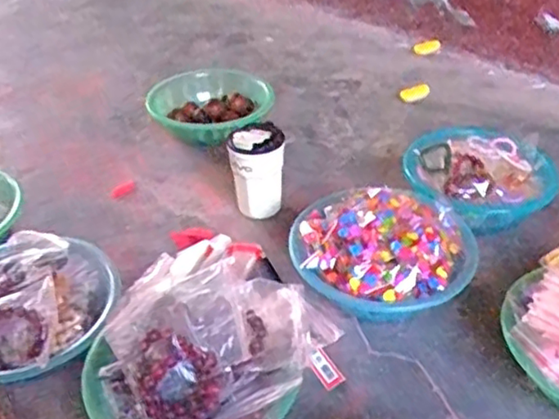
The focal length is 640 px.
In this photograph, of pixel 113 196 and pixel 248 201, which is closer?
pixel 248 201

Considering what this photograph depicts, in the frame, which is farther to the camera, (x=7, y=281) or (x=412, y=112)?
(x=412, y=112)

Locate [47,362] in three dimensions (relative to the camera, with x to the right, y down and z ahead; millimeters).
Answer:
(-258, 170, 706)

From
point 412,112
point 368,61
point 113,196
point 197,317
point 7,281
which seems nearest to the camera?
point 197,317

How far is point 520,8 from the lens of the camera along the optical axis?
1.42 m

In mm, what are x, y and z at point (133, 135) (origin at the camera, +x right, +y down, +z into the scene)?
(-292, -149, 1279)

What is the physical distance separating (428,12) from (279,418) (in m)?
1.21

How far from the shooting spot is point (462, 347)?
2.688 ft

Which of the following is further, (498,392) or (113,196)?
(113,196)

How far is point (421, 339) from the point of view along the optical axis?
0.82 m

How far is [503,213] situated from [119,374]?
0.58 m

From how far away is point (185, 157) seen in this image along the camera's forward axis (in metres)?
1.17

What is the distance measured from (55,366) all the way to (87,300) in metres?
0.14

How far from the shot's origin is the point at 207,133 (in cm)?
116.7

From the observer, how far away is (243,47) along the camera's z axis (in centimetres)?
161.8

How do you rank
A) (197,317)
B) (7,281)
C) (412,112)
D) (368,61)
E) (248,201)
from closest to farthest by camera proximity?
(197,317) < (7,281) < (248,201) < (412,112) < (368,61)

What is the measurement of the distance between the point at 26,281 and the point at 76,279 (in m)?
0.07

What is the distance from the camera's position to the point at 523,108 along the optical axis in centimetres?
134.4

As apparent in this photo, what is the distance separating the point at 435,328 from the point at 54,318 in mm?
483

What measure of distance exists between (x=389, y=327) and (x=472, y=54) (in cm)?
90.0

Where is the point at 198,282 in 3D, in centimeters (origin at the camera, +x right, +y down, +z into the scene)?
(-9.2, 8.3, 72.4)

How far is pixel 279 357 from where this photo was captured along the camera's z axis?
678mm

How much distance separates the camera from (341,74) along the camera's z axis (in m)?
1.43
